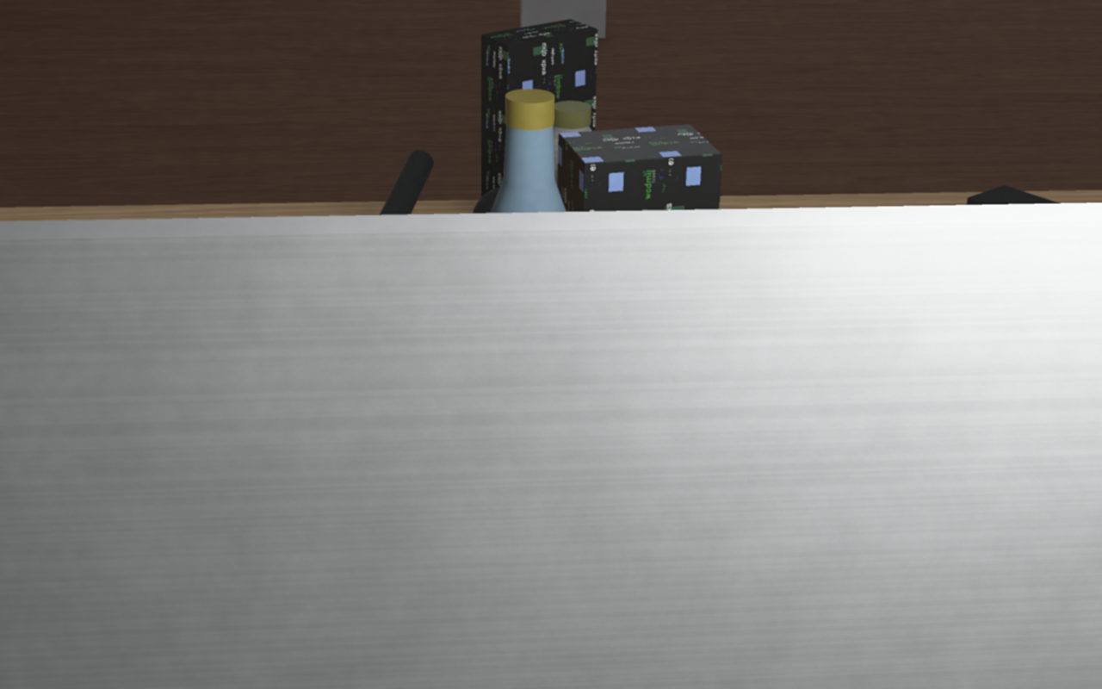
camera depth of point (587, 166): 1.25 m
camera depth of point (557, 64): 1.54 m
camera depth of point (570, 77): 1.55 m
